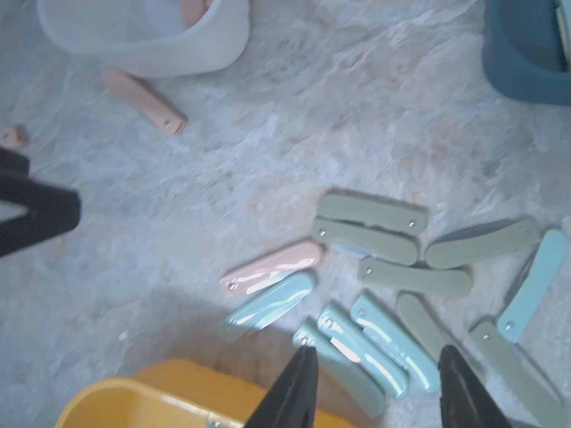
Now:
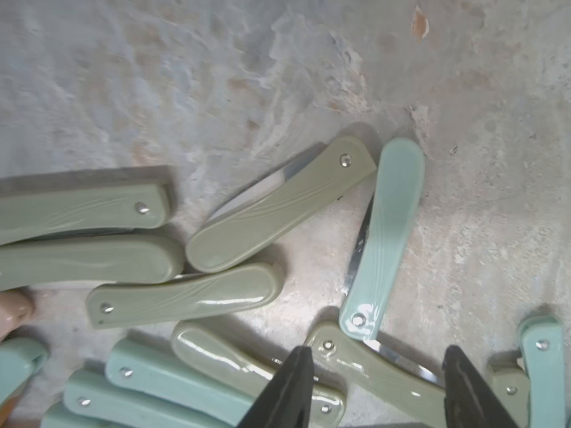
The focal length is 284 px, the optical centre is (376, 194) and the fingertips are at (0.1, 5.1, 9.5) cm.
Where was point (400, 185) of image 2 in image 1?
[550, 254]
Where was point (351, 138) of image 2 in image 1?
[530, 222]
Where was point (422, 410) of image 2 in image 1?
[535, 408]
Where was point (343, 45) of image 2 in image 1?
[532, 177]
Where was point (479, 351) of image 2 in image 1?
out of view
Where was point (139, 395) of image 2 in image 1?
[360, 331]
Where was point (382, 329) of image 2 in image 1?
[518, 340]
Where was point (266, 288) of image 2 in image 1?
[464, 287]
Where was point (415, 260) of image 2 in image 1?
[547, 302]
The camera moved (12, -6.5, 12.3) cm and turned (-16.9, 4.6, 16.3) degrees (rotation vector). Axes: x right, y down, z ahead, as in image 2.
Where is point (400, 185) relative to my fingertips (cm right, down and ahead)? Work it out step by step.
In image 1: (550, 254)
Lens distortion: small
With the camera's turn undone = (550, 254) rotated by (16.9, -4.6, -16.3) degrees = (519, 124)
Parallax in x = 519 − 400 = 119 px
Pixels from centre = 519 − 376 = 143 px
Depth = (focal length × move right − pixels from centre × move ahead) / parallax = (284 × 12 − 143 × 12.3) / 119 = (3408 − 1758.9) / 119 = 1649.1 / 119 = 13.9 cm
Right of the camera = (x − centre x) × depth / focal length = (400 − 376) × 13.9 / 284 = 1.2 cm
Down from the camera = (y − centre y) × depth / focal length = (185 − 194) × 13.9 / 284 = -0.4 cm
From the fingertips = (right, down, depth) − fingertips = (1.2, -0.4, 13.9) − (0.1, 5.1, 9.5) = (1.1, -5.5, 4.4) cm
Is that point where the fingertips would close? no
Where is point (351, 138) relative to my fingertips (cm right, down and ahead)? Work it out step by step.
In image 1: (530, 222)
Lens distortion: small
With the camera's turn undone = (530, 222) rotated by (16.9, -4.6, -16.3) degrees = (497, 97)
Parallax in x = 497 − 351 = 146 px
Pixels from centre = 497 − 376 = 121 px
Depth = (focal length × move right − pixels from centre × move ahead) / parallax = (284 × 12 − 121 × 12.3) / 146 = (3408 − 1488.3) / 146 = 1919.7 / 146 = 13.1 cm
Right of the camera ≈ -1.2 cm
Down from the camera ≈ -2.4 cm
From the fingertips = (right, down, depth) − fingertips = (-1.2, -2.4, 13.1) − (0.1, 5.1, 9.5) = (-1.3, -7.5, 3.6) cm
Is that point where the fingertips would close? no
